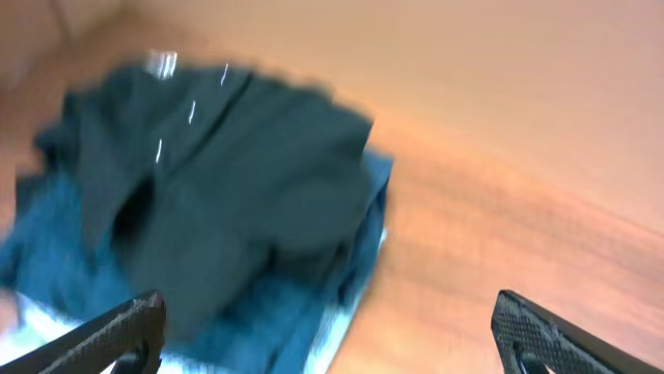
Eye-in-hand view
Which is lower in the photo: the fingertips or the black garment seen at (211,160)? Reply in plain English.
The fingertips are lower in the photo.

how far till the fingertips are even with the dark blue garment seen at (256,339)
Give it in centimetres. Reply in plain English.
The forward offset of the dark blue garment seen at (256,339) from the gripper's fingertips along the gripper's pointing direction is 8.9 cm.

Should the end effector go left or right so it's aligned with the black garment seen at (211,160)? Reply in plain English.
Aligning the TCP with the black garment seen at (211,160) requires a shift to the left.

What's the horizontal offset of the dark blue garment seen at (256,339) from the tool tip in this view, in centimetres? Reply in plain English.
The lateral move that lines the hand up with the dark blue garment seen at (256,339) is 5.1 cm to the left.

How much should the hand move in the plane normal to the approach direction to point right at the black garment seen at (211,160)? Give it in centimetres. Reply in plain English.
The alignment correction needed for the black garment seen at (211,160) in the gripper's frame is 9.1 cm to the left and 2.1 cm down.

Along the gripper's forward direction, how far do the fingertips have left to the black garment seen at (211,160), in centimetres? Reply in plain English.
Along the gripper's pointing direction, the black garment seen at (211,160) lies ahead of the fingertips by 16.6 cm.

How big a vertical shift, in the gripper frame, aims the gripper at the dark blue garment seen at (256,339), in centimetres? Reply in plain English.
The gripper's vertical error to the dark blue garment seen at (256,339), expressed in its own frame, is 12.0 cm down.

